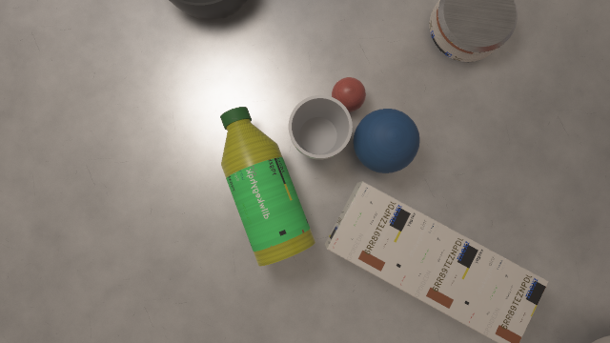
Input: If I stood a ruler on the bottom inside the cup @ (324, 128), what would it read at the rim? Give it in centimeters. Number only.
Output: 4.9
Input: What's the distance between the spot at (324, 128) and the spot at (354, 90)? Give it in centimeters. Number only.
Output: 5.3
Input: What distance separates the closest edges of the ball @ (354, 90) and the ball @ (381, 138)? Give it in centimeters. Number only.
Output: 1.4
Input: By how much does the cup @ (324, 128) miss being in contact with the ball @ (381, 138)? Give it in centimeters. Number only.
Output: 0.6
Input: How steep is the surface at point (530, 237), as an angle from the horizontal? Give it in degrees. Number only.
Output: 0
